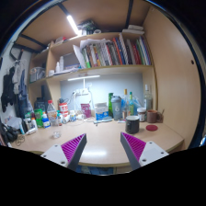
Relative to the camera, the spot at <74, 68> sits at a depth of 24 in.
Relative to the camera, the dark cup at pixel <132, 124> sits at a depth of 18 in.
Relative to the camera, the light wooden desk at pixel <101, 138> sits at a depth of 18 in.
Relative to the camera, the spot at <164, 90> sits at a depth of 19 in.
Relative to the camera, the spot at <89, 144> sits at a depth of 16 in.
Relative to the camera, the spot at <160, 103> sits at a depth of 22 in.
